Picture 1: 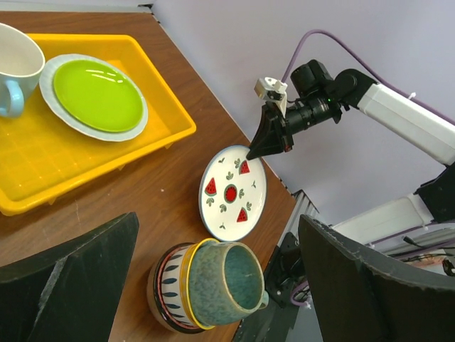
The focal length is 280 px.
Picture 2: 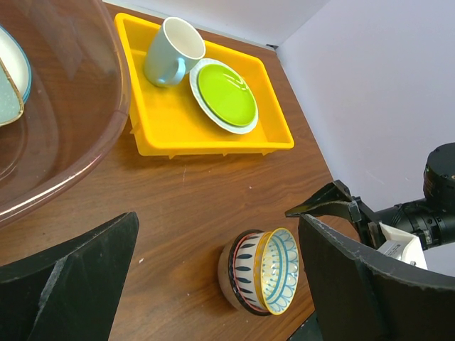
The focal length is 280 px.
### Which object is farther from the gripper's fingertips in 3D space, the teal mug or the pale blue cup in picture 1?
The pale blue cup

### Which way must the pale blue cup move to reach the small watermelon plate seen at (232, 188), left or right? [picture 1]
Right

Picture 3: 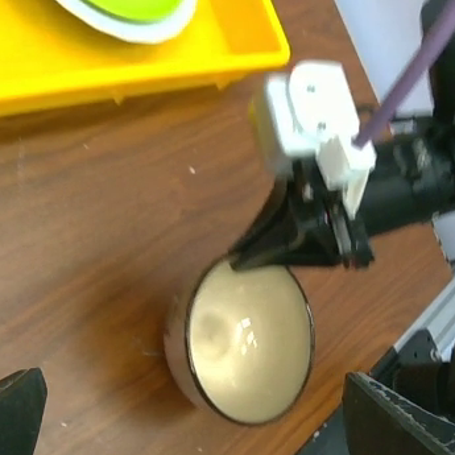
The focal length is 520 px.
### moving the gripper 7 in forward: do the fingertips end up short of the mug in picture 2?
Yes

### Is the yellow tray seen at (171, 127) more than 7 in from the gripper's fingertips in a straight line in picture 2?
Yes

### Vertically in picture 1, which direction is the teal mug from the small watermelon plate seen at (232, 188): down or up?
Down

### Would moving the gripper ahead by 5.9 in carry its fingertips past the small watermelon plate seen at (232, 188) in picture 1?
No

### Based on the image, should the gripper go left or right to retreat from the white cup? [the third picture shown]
Left

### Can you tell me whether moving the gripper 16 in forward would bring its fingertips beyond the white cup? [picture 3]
Yes

